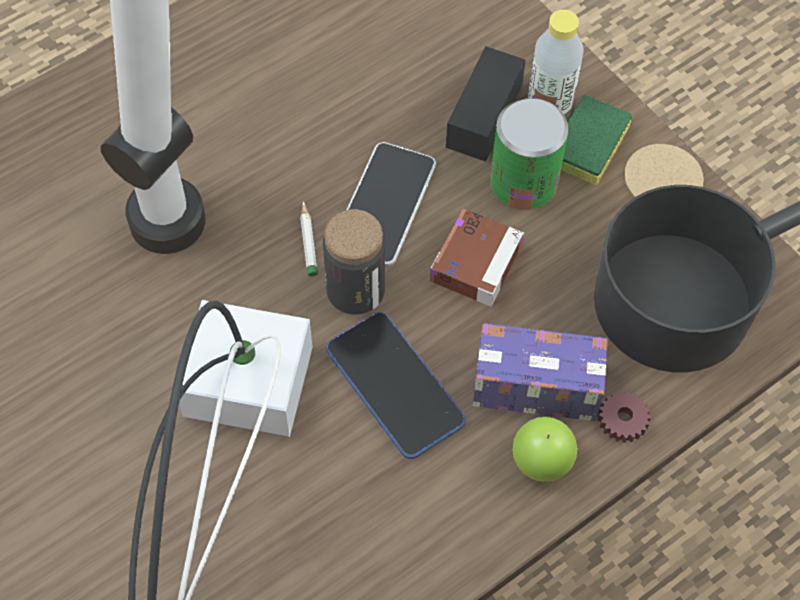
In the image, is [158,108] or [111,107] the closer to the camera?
[158,108]

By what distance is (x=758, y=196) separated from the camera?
2344 millimetres

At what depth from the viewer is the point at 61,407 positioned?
1.41m

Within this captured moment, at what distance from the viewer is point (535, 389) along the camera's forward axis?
1360 mm

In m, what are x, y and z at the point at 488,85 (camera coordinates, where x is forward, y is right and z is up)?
(1.547, 0.098, 0.237)

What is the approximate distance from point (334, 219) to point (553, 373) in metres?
0.26

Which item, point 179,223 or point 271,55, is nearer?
point 179,223

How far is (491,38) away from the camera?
5.377ft

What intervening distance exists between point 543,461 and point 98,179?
0.59 meters

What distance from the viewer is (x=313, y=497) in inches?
53.77

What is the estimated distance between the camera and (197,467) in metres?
1.38

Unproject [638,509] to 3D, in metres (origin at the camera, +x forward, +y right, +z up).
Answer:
(2.078, 0.354, -0.311)

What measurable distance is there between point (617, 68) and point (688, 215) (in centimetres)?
105.2

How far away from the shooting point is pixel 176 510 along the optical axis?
1358 mm

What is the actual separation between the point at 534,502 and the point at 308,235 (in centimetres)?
37.5

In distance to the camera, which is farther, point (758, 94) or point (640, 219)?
point (758, 94)

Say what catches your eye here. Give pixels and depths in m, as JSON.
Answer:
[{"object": "pot", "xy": [685, 275], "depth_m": 1.484}, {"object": "pencil", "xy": [308, 242], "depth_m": 1.492}]

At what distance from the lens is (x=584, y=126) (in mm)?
1550
